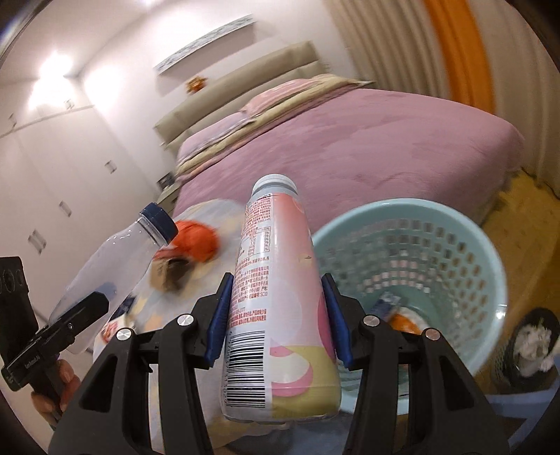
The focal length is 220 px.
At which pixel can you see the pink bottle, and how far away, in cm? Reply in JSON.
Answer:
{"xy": [280, 298], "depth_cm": 8.8}

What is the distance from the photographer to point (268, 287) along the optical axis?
0.302ft

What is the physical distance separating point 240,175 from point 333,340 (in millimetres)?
1113

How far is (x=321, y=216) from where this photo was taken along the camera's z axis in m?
0.60

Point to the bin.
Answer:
[490,265]

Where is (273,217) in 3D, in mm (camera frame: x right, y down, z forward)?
(-4, -6, 131)

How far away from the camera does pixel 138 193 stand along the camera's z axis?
6.480 ft

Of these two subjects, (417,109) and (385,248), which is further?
(417,109)

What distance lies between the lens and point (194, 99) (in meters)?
1.80

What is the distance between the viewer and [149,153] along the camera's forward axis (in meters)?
2.12

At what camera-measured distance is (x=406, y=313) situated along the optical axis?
0.34m

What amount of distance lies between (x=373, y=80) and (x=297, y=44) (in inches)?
37.07

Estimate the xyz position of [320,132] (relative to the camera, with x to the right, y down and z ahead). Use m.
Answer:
(0.216, -0.512, 1.065)

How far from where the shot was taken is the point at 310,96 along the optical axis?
1493 millimetres

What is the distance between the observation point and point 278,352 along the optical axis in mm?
70

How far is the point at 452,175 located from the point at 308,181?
0.50 metres

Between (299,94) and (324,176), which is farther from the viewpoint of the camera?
(299,94)

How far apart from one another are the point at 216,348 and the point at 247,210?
10.3 cm

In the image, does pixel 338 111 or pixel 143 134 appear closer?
pixel 338 111
